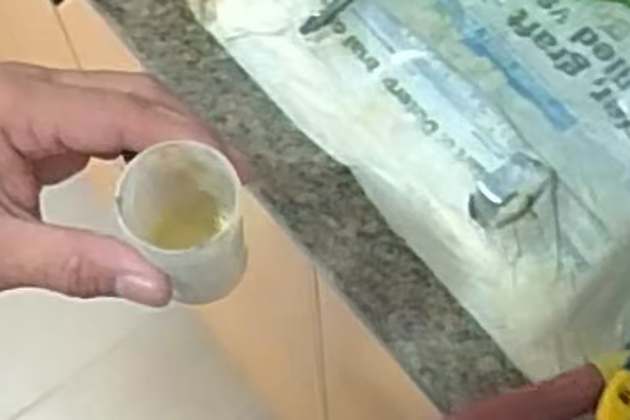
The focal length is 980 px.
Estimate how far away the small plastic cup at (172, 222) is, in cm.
34.6
